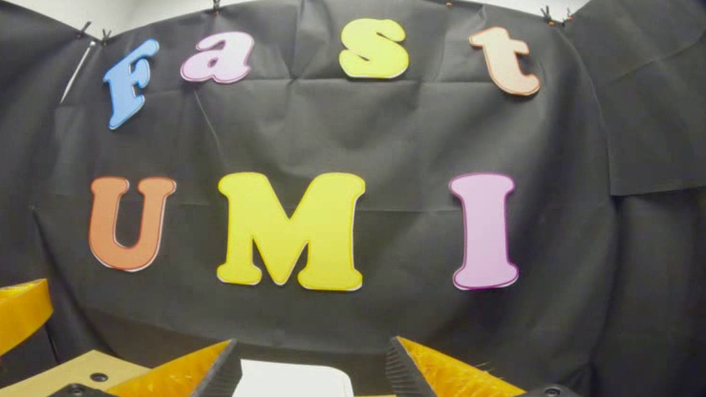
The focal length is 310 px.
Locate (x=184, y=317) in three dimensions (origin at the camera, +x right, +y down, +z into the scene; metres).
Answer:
(-0.400, 0.319, 0.624)

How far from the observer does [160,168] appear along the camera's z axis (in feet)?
2.34

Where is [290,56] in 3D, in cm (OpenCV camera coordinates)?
(-15.8, -46.1, 79.4)

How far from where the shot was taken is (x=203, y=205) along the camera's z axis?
0.69 meters

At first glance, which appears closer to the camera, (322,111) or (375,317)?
(375,317)

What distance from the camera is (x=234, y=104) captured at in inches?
29.73

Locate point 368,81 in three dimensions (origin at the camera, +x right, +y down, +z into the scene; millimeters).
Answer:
(48, -344, 760)

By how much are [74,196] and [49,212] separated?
0.456 feet

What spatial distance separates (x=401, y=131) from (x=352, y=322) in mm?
504

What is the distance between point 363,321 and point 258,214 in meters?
0.36

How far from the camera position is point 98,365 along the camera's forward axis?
1.783 feet

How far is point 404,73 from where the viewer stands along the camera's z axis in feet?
2.49

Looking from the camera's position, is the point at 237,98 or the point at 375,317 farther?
the point at 237,98

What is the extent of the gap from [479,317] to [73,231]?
114.8 cm

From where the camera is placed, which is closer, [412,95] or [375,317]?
[375,317]

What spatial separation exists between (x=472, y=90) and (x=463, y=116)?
3.79 inches

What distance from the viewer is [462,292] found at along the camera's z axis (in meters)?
0.63

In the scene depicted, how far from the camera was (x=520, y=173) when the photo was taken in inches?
25.98

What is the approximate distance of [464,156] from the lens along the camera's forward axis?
0.69 meters

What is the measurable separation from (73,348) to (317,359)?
84.6cm

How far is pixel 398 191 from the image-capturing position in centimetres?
68.7
